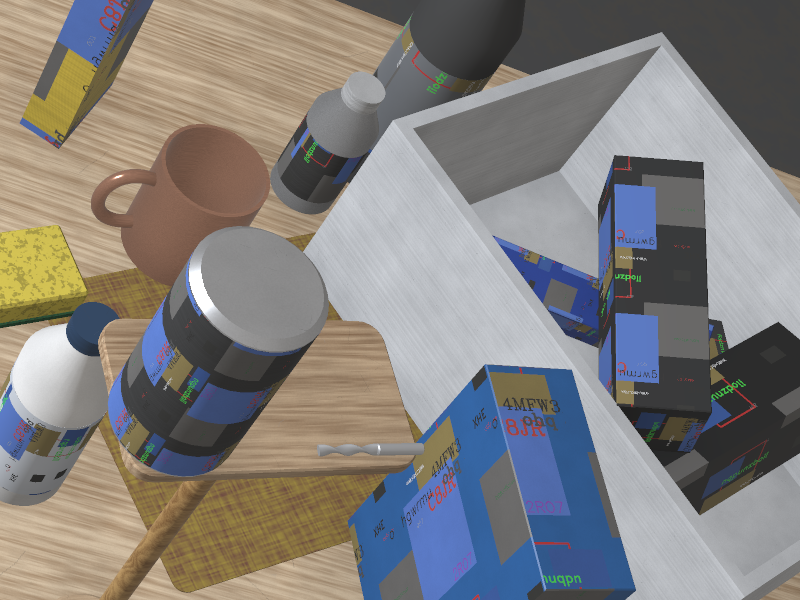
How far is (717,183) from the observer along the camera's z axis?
1.47 m

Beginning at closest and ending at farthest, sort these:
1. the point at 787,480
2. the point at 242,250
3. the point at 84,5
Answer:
the point at 242,250, the point at 84,5, the point at 787,480

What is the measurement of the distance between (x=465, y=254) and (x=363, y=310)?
0.420ft

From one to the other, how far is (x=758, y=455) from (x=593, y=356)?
180mm

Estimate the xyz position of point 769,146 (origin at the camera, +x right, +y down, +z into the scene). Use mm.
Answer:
(553, -230, 2786)

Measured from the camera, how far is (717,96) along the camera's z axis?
280.0cm

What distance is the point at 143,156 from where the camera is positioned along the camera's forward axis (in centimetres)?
140.5

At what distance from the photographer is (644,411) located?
1237mm

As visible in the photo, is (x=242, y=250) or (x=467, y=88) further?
(x=467, y=88)

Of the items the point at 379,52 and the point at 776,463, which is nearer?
the point at 776,463

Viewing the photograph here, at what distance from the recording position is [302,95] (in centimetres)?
151.5

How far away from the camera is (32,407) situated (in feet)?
3.65

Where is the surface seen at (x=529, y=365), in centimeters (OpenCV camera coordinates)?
(8.8, 4.5, 126.6)

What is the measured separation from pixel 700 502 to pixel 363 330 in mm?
442

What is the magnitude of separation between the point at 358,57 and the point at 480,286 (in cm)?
36.3

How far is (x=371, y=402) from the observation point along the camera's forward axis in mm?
965

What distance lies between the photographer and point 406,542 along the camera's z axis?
1.22m

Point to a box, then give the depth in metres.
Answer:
(497, 502), 1.120 metres
